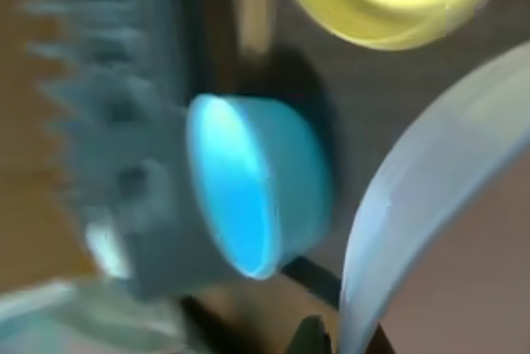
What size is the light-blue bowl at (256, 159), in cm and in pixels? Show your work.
Real span ~ 10.3 cm
Edges: (238, 97), (285, 262)
Span in the image = sqrt((285 - 238)**2 + (262 - 97)**2) = 172 px
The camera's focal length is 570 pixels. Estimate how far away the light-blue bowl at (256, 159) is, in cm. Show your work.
Distance = focal length * real span / span in the image = 570 * 10.3 / 172 = 34.1 cm
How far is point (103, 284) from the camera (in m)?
1.025
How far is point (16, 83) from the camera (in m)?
0.901
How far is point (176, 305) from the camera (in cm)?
72.4
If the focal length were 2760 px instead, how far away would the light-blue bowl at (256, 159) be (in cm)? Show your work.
Distance = focal length * real span / span in the image = 2760 * 10.3 / 172 = 165.3 cm
